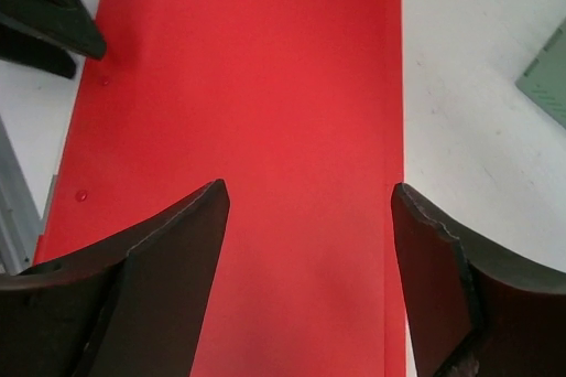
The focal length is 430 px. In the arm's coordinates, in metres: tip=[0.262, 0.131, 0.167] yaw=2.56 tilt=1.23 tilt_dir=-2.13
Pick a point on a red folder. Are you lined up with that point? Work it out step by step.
Red folder: at (250, 72)
Going straight down, the gripper lands at: (330, 243)
Error right in the image ≈ -0.061 m
Error up in the image ≈ 0.125 m
Image right, in the arm's axes = (cos(yaw), sin(yaw)) = (cos(2.56), sin(2.56)) = (-0.836, 0.549)
Image up, in the arm's axes = (-sin(yaw), cos(yaw)) = (-0.549, -0.836)
Move = error right * image right + error up * image up = -0.061 * (-0.836, 0.549) + 0.125 * (-0.549, -0.836) = (-0.018, -0.138) m
Target = tip + move = (0.262, 0.131) + (-0.018, -0.138) = (0.244, -0.007) m
Distance to move = sqrt((-0.018)^2 + (-0.138)^2) = 0.139 m
Lined up (within 0.02 m)? 0.139 >= 0.02, so no
